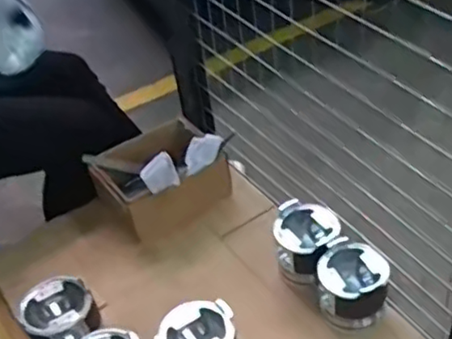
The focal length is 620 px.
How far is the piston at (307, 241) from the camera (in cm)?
98.0
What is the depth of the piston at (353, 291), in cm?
92.5
